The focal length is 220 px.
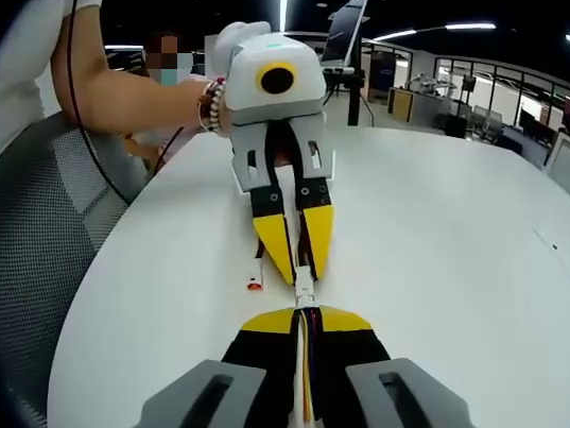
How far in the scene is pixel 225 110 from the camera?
20.5 centimetres

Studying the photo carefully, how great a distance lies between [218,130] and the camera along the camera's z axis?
22.8 centimetres

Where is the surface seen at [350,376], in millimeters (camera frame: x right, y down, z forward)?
(19, 49, 52)

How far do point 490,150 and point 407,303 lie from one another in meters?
0.75

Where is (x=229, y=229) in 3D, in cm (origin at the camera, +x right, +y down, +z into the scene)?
(-5.3, 1.5, 21.1)

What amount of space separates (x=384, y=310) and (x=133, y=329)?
181mm

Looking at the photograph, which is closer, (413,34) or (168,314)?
(168,314)

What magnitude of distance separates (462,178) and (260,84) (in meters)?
0.36

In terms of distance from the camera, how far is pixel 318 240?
0.488 feet

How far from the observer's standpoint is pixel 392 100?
13.960ft

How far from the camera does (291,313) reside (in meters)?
0.11

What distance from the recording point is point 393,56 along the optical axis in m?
4.20

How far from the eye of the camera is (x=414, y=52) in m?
4.21

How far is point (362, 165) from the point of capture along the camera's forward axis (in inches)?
13.00

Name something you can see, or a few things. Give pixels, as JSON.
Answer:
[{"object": "mesh chair", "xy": [29, 239]}]

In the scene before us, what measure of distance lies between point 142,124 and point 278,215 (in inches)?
9.19

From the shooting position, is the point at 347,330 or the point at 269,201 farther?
the point at 269,201

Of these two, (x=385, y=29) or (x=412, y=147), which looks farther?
(x=385, y=29)
